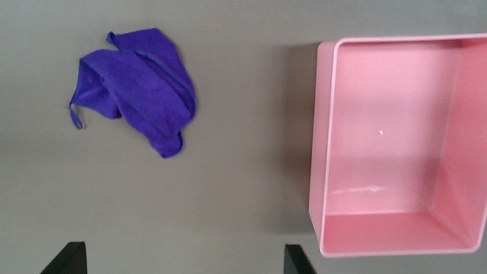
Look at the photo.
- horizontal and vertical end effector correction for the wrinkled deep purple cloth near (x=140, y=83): Left by 9.0 cm / up by 8.7 cm.
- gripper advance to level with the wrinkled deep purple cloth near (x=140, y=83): 34.6 cm.
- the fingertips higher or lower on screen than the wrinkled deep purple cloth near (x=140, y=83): Lower.
